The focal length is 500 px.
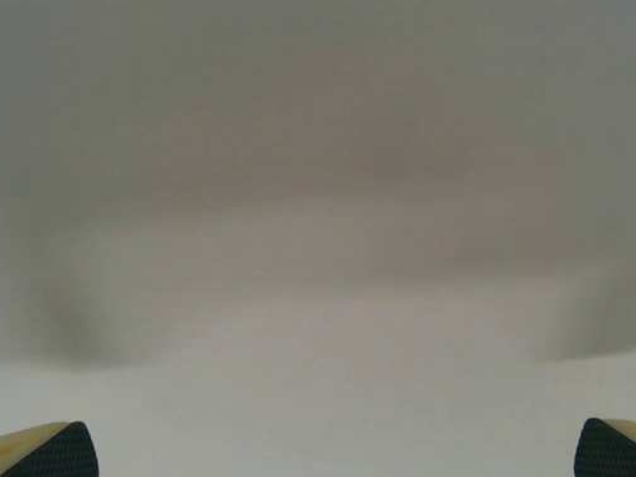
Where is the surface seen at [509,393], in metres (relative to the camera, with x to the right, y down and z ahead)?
(0.043, 0.035, 0.110)

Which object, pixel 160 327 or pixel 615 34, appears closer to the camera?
pixel 615 34

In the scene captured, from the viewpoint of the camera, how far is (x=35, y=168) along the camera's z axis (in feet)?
0.30

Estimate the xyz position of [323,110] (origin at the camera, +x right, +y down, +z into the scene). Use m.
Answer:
(0.001, -0.022, 0.087)

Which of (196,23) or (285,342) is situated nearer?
(196,23)

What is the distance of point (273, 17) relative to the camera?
3.22 inches

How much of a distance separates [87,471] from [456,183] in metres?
0.09

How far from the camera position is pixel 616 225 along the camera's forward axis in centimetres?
9.4

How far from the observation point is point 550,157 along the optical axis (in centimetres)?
9.0

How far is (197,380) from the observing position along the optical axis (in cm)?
10.9

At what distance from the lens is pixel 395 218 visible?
9.4 cm

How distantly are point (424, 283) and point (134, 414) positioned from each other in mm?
72

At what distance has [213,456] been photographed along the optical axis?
117 millimetres

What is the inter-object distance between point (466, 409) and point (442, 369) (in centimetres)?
1.3

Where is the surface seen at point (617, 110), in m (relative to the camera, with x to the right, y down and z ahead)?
(0.053, -0.023, 0.087)

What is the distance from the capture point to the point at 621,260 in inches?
3.82

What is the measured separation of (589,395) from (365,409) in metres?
0.05

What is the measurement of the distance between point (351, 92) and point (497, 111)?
2.6 centimetres

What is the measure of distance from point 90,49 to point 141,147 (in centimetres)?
1.7

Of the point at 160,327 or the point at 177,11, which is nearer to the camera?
the point at 177,11

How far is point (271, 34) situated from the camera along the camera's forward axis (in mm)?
83
